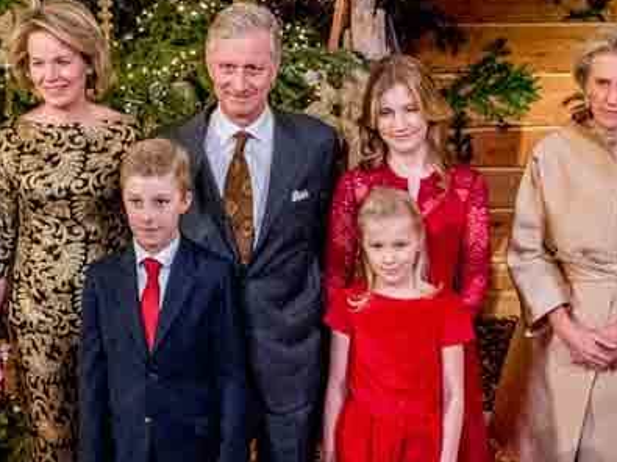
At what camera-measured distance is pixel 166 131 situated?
3.19m

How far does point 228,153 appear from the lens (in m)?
3.06

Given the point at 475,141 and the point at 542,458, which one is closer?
the point at 542,458

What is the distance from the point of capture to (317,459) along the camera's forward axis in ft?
10.8

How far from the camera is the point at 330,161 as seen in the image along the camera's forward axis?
10.3 feet

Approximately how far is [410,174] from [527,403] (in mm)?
690

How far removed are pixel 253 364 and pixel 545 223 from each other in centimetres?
84

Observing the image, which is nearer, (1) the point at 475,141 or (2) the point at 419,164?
(2) the point at 419,164

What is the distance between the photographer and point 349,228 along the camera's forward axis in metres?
3.12

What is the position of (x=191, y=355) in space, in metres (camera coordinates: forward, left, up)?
(2.90, 0.28, -0.30)

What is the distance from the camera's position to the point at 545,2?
696cm

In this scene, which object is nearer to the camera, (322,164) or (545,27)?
(322,164)

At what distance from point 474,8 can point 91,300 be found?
4.56 metres

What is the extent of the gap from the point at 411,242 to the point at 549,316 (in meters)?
0.48

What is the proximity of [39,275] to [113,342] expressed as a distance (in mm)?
382

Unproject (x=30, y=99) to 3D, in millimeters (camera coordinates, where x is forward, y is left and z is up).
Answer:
(3911, 908, 431)

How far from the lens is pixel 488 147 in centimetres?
678

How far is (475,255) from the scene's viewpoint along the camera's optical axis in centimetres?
316

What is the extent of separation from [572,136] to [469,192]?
0.98ft

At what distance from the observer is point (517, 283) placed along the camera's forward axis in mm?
3132

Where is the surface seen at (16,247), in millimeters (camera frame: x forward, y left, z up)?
(3272, 797, -45)
